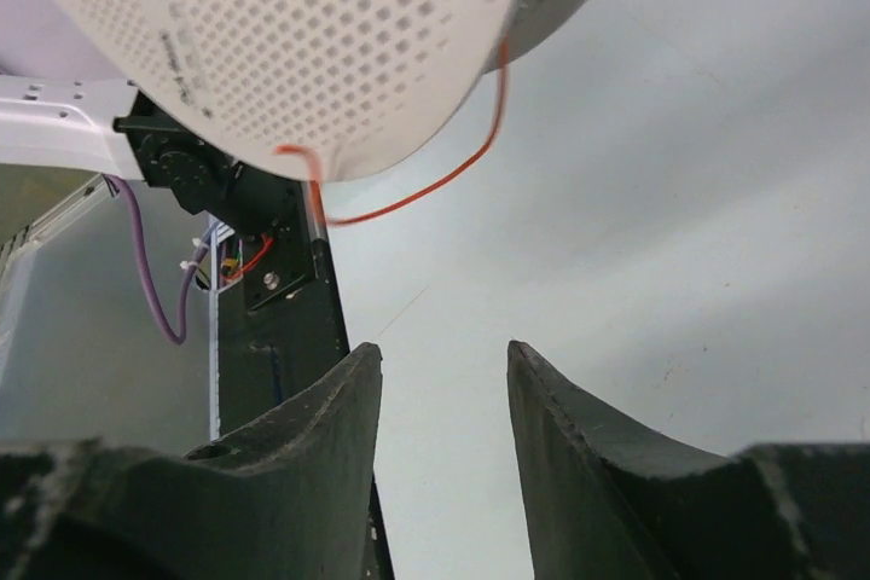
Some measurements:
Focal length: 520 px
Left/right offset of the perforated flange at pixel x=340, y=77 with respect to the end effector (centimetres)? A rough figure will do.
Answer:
2 cm to the left
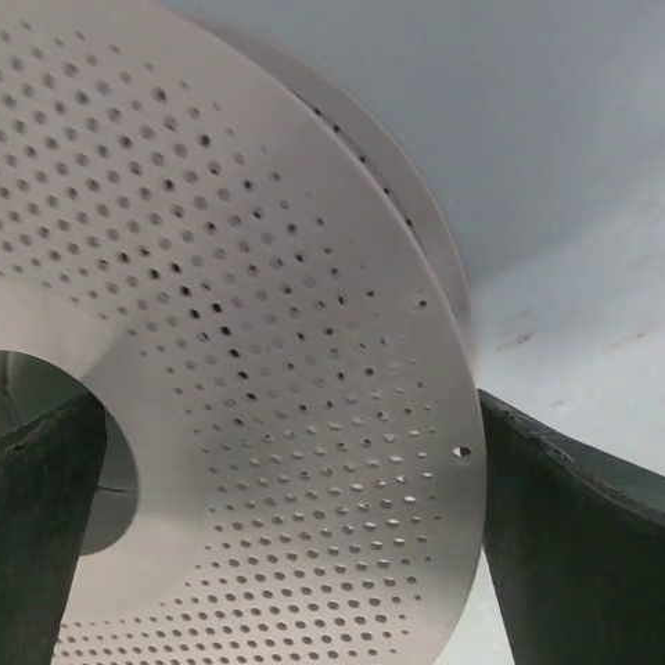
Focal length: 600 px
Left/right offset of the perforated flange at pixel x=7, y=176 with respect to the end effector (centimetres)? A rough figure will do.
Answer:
5 cm to the left
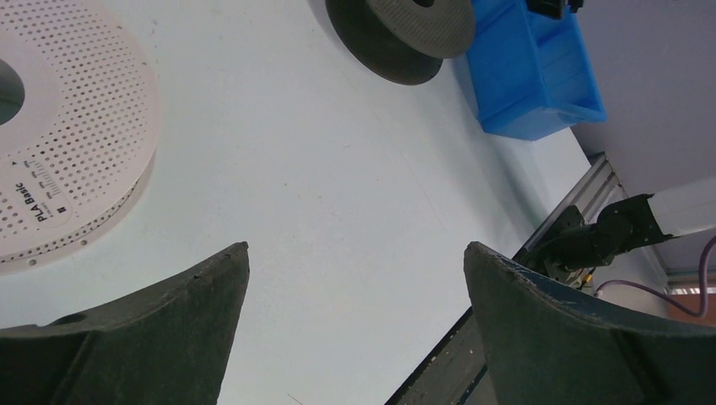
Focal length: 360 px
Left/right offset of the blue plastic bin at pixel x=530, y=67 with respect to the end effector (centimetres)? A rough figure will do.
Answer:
23 cm to the right
